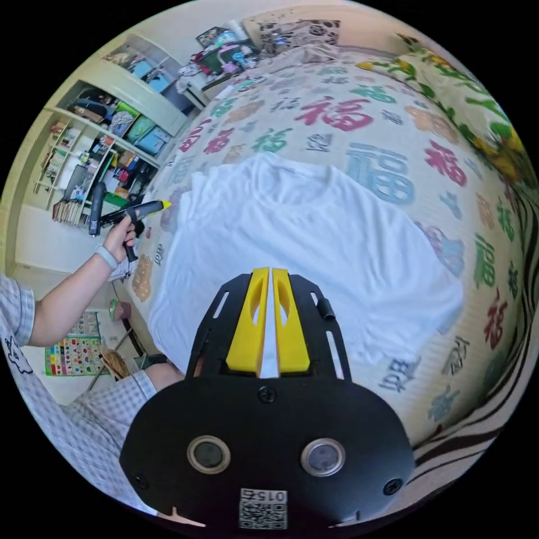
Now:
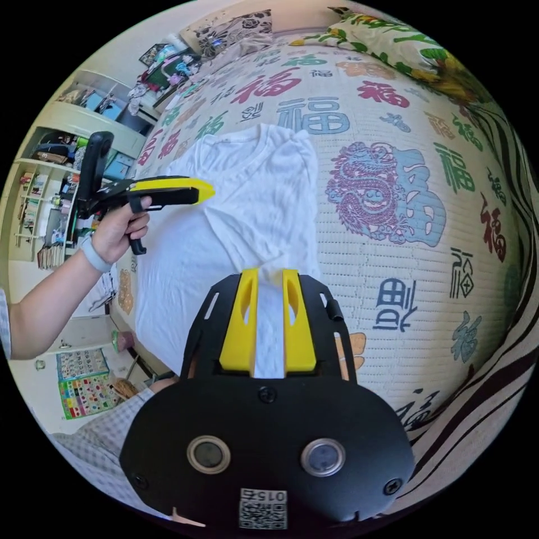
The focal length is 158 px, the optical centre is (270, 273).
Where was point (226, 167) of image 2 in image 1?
[287, 201]
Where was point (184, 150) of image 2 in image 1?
[237, 156]
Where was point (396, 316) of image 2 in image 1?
[397, 381]
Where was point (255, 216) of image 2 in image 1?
[310, 269]
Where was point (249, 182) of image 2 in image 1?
[312, 231]
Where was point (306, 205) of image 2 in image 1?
[359, 275]
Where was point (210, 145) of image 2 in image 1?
[271, 165]
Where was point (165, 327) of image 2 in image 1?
[185, 333]
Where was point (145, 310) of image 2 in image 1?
[164, 308]
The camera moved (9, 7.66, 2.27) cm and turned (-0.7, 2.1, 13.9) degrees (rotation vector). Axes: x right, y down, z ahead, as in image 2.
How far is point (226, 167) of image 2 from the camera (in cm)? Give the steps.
Same point in image 1: (287, 201)
Lens distortion: too large to triangulate
Depth by eye ≈ 31.2 cm
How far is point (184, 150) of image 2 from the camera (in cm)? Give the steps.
Same point in image 1: (237, 156)
Lens distortion: too large to triangulate
Depth by eye ≈ 41.1 cm
